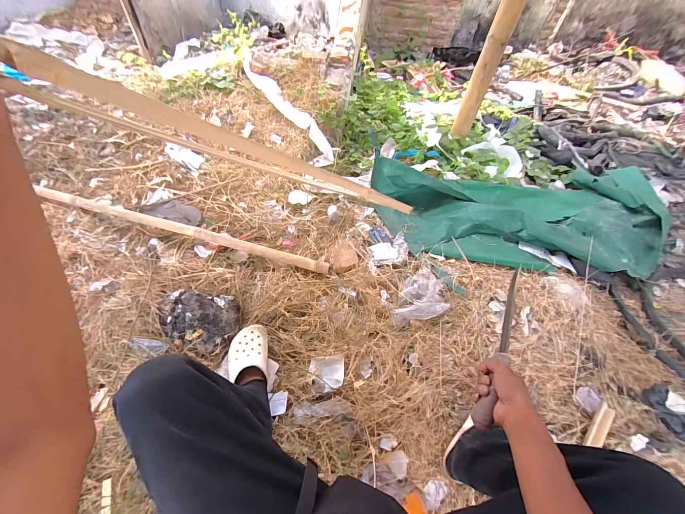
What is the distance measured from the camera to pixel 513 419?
44.0 centimetres

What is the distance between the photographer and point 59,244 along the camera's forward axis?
1017 mm

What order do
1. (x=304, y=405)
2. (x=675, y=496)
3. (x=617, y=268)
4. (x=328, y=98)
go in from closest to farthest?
(x=675, y=496) → (x=304, y=405) → (x=617, y=268) → (x=328, y=98)

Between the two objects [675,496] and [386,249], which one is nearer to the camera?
[675,496]

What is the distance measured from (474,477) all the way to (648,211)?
1.42 m

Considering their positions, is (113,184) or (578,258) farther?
(113,184)

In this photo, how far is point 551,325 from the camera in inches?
35.82

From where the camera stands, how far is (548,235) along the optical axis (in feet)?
3.80

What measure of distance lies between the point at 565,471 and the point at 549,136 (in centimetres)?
182.6

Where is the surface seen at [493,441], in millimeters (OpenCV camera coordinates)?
(305, 372, 597)

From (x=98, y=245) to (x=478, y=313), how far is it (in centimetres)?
131.4

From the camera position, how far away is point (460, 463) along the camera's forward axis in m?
0.66

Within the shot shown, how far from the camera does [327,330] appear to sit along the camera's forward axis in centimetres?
89.7

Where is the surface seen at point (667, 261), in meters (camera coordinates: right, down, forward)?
(1.309, 0.018, 1.193)

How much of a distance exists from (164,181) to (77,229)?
13.64 inches

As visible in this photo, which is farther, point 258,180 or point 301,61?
point 301,61

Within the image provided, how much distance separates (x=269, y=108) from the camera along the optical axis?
1.52m

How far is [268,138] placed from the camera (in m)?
1.42

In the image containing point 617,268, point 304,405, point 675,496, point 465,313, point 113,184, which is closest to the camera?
point 675,496

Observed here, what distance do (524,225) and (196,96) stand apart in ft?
5.87

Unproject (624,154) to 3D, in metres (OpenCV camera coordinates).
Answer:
(1.687, -0.614, 1.773)

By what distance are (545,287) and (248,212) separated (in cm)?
111.8

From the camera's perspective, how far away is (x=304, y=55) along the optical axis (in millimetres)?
1542
